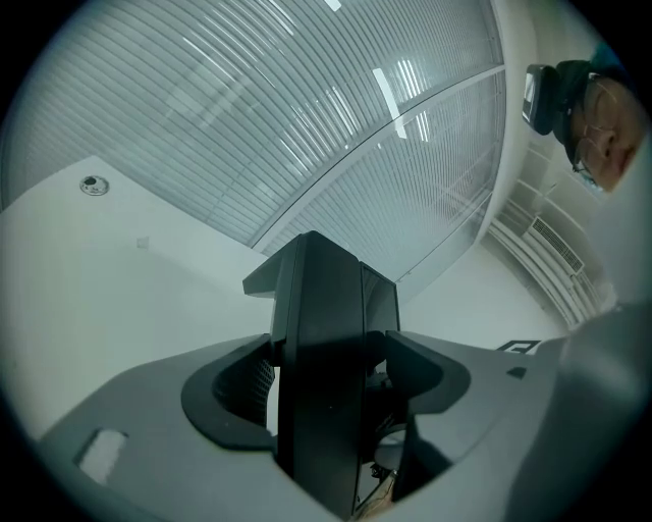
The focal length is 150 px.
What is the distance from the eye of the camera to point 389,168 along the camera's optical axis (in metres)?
0.49

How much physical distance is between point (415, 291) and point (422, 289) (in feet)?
0.75

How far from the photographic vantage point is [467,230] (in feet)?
4.35

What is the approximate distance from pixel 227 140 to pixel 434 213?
1033 millimetres

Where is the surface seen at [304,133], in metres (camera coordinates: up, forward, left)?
(0.327, 0.328, 0.060)

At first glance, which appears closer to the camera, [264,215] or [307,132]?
[307,132]

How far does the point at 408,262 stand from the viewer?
1.09 m

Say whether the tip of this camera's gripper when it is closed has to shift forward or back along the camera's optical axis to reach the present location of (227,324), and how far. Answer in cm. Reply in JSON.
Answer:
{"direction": "forward", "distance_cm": 13.4}

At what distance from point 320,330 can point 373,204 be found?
58.8 cm

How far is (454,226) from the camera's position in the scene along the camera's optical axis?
107.8cm

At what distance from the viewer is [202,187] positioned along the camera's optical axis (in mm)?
309

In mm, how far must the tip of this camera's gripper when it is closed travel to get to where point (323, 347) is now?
25

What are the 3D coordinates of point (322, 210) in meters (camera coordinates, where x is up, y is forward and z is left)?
(0.169, 0.511, 0.017)

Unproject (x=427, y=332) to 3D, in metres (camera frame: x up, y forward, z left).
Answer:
(-0.990, 1.753, -1.351)

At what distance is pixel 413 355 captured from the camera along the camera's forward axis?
75mm

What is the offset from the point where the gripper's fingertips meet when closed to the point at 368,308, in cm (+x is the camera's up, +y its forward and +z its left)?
(1.6, 0.3, -2.3)

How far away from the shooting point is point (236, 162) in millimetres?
314

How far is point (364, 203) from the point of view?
559 mm

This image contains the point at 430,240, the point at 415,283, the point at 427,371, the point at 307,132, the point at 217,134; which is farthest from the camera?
the point at 415,283

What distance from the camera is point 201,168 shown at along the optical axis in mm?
281

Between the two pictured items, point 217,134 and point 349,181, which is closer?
point 217,134

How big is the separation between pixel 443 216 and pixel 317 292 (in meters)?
1.16

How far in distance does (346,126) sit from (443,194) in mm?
716

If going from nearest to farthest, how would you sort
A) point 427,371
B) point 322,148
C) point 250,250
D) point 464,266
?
point 427,371 < point 322,148 < point 250,250 < point 464,266

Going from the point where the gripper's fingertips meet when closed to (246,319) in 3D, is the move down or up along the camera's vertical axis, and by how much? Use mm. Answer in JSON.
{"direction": "down", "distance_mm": 71}

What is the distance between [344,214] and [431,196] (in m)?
0.53
